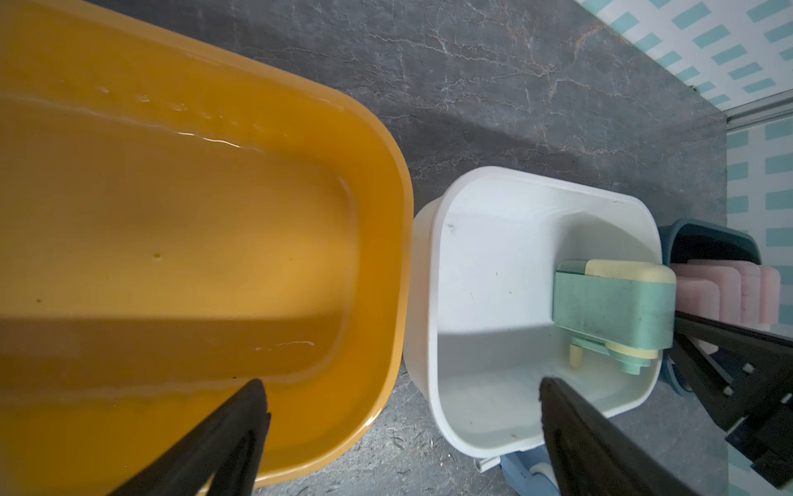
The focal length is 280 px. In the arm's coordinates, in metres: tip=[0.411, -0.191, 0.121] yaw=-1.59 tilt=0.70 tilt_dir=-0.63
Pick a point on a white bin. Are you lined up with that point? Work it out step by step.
White bin: at (508, 222)
Spot straight below the gripper: (333, 333)
Gap right in the picture ≈ 0.160 m
Gap up in the picture ≈ 0.079 m
Picture right, in the arm's axes = (cos(yaw), sin(yaw)) = (cos(-1.59), sin(-1.59)) = (-0.019, -1.000)
Picture up, in the arm's axes = (-sin(yaw), cos(yaw)) = (1.000, -0.019)
Move = gap right × picture right + gap up × picture up = 0.160 × (-0.019, -1.000) + 0.079 × (1.000, -0.019) = (0.076, -0.162) m
Target = tip + move = (0.411, -0.191) + (0.076, -0.162) = (0.487, -0.353) m
Length of the move = √(0.076² + (-0.162)²) = 0.179 m
Lined up (within 0.02 m)? 0.179 ≥ 0.02, so no
